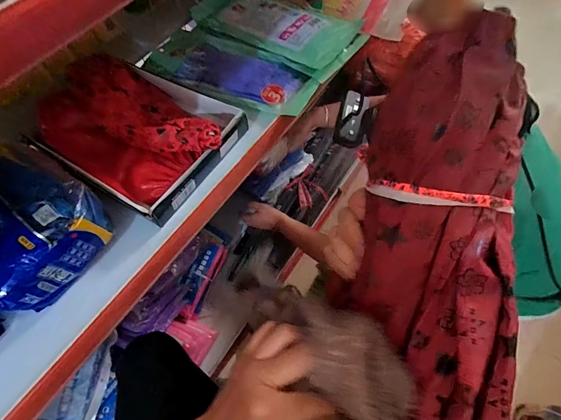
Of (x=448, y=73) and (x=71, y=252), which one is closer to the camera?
(x=448, y=73)

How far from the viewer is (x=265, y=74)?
67.7 centimetres

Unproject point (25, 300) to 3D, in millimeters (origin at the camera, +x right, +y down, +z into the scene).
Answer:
(-326, 115, 421)

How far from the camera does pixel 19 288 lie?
1.340ft

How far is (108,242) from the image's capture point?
51.2cm

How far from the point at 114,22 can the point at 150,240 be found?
541 millimetres

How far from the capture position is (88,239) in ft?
1.494

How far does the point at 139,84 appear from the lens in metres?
0.658

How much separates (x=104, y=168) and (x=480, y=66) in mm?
574

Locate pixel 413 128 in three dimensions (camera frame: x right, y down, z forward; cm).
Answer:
(9.8, -6.1, 25.1)

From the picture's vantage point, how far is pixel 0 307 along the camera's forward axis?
1.326 feet

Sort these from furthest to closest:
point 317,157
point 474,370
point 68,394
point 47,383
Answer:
point 317,157 > point 68,394 > point 47,383 > point 474,370

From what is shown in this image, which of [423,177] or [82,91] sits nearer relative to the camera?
[423,177]

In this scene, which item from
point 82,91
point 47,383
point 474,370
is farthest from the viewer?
point 82,91

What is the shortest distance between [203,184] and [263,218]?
368 mm

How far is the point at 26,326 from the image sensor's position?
44.9 centimetres

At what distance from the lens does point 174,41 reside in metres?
0.779

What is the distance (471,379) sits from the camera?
0.679ft

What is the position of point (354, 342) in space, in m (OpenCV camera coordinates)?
(0.049, 0.088, 0.225)

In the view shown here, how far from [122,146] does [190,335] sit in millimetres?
481

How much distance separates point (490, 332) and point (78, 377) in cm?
74.6

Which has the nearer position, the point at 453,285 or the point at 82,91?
the point at 453,285

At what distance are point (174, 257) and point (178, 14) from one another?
62.9cm
